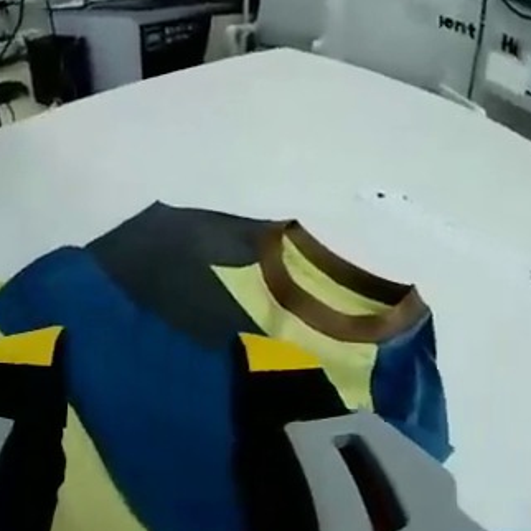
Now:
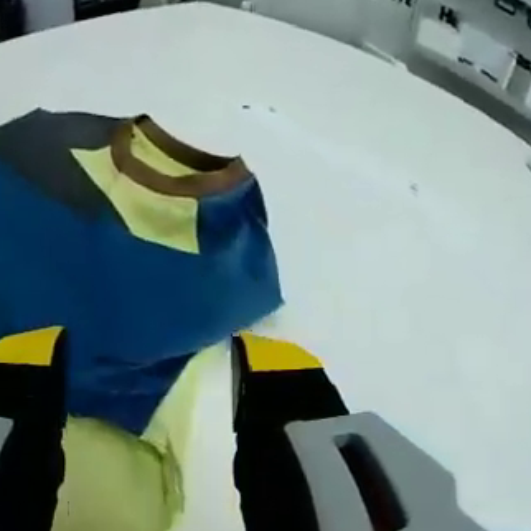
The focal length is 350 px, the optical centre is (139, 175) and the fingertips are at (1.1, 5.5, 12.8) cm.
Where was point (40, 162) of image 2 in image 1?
[177, 285]
